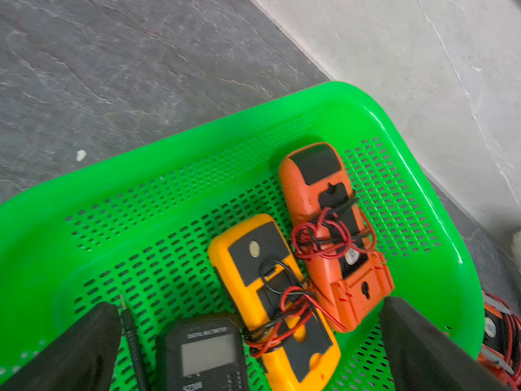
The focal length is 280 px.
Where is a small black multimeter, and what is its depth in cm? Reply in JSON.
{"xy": [202, 375], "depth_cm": 19.2}
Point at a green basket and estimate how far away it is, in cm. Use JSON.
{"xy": [113, 229], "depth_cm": 21.2}
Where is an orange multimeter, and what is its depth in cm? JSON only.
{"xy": [252, 259], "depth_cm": 24.1}
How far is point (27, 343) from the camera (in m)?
0.167
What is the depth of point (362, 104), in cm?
30.3
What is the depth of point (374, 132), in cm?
31.2
